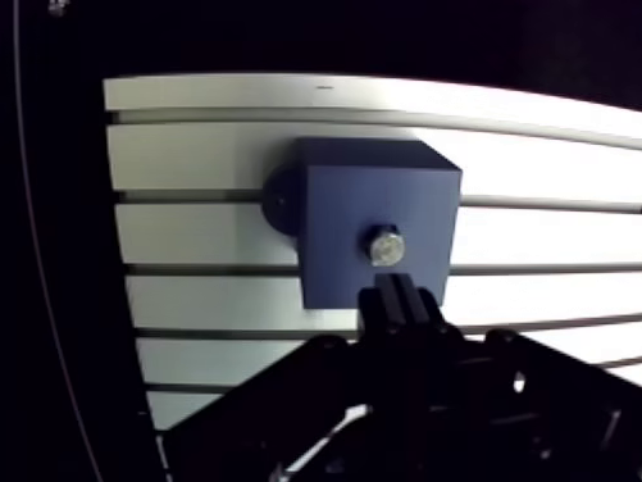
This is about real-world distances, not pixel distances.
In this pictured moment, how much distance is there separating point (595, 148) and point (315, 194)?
0.703ft

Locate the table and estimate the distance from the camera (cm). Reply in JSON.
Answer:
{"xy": [203, 295], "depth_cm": 31.9}

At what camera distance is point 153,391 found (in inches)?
13.71

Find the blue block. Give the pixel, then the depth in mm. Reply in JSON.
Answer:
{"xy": [378, 192], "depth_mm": 228}

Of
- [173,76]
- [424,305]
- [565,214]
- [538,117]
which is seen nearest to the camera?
[424,305]

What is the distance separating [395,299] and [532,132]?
206 millimetres

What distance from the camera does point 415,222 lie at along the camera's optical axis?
0.235 meters

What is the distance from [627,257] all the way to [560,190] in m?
0.097

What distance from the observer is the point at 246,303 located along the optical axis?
32.4cm

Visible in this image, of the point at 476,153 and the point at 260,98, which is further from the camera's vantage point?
the point at 476,153

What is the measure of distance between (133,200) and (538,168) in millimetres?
266

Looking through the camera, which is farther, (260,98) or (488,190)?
(488,190)

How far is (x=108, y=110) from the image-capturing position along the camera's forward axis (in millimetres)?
269

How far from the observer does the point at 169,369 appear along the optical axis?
341 millimetres

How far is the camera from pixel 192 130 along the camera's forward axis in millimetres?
276

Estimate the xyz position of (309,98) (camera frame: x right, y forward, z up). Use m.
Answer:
(-0.006, 0.276, 0.082)

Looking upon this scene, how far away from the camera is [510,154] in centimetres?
30.0

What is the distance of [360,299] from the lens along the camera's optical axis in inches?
6.62

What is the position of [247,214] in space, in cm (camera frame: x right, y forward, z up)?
(-4.5, 30.0, 1.6)
